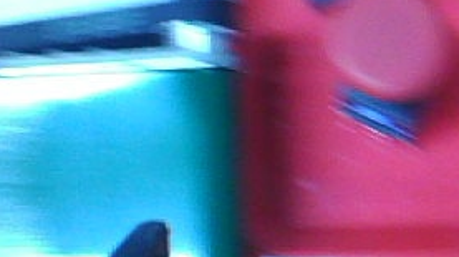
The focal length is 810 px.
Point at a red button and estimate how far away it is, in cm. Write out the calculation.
Location: (388, 38)
Opposite edges: (346, 0), (435, 89)
Size in pixels = √((435 − 346)² + (89 − 0)²) = 126 px
Real size ≈ 4.0 cm
Distance = focal length × real size / size in pixels = 810 × 4.0 / 126 = 25.7 cm
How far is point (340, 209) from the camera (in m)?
0.316
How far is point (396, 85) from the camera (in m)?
0.250
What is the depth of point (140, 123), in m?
0.260
